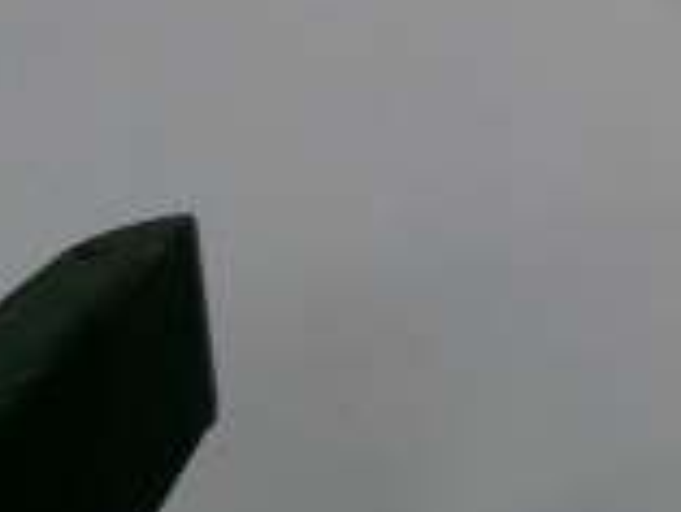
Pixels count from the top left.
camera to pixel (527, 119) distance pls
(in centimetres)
25.7 centimetres

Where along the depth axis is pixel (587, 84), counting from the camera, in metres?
0.266 metres

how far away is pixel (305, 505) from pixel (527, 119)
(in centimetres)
12.6 centimetres

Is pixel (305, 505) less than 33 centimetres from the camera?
yes

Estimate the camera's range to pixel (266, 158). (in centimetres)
25.1 centimetres

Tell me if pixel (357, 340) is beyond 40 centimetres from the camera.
no

